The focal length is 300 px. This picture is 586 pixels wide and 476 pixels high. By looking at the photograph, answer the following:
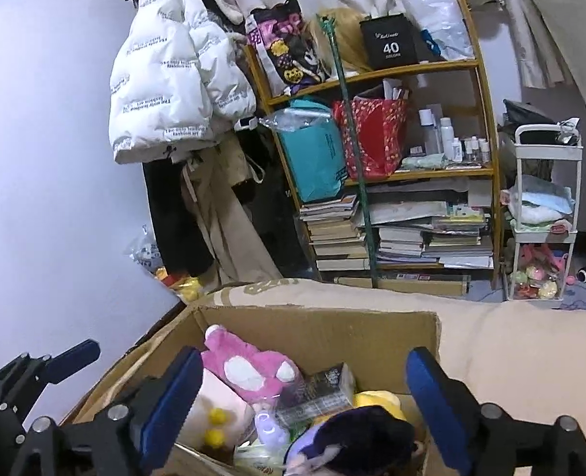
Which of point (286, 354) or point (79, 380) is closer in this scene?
point (286, 354)

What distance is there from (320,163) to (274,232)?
0.38 metres

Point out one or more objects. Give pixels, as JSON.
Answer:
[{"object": "doll", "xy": [349, 443]}]

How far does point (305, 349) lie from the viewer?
264mm

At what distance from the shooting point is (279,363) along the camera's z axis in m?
0.26

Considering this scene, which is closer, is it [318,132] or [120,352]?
[318,132]

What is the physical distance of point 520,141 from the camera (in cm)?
52.7

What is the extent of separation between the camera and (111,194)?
103.2cm

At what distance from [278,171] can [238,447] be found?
1020 mm

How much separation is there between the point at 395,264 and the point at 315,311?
817 mm

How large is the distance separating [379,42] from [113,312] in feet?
4.36

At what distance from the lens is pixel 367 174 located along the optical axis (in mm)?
889

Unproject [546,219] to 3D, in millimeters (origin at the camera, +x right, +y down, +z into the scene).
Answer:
(649, -69, 567)

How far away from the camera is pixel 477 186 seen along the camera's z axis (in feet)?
2.69

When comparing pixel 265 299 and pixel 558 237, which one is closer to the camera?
pixel 265 299

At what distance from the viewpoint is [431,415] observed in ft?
0.25

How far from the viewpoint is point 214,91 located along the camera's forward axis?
80.0cm

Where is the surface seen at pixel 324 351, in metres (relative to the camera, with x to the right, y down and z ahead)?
(0.028, 0.102, 0.256)
